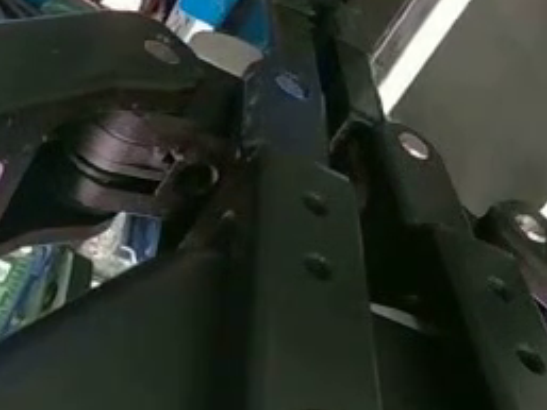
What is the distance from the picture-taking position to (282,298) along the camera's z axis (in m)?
0.076

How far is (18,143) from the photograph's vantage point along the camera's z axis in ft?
0.295

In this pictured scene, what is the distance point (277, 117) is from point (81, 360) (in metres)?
0.048

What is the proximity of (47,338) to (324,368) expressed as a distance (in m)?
0.023

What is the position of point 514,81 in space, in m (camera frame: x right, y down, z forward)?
(0.069, -0.035, 0.241)

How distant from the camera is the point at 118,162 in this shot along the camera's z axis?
108 millimetres

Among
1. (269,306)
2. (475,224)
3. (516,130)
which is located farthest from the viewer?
(516,130)

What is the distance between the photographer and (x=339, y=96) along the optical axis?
0.134 metres

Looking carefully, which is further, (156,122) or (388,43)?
(388,43)

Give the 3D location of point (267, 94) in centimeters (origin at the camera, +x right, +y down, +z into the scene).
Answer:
(-0.1, -1.5, 11.2)

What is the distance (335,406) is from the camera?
0.228 feet

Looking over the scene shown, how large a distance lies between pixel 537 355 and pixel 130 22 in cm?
6.3

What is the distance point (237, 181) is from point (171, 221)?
0.020 meters

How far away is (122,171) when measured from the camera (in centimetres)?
10.9

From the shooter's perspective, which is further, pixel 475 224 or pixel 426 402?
pixel 475 224

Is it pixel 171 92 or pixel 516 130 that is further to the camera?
pixel 516 130

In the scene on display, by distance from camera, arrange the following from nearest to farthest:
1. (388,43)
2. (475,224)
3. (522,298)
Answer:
(522,298) < (475,224) < (388,43)

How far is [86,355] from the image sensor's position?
0.071 m

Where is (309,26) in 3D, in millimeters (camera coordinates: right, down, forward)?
(6, -29, 137)

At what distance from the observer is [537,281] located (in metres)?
0.115

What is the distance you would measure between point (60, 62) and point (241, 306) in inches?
1.49

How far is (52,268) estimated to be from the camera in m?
0.351

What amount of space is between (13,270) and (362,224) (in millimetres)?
286
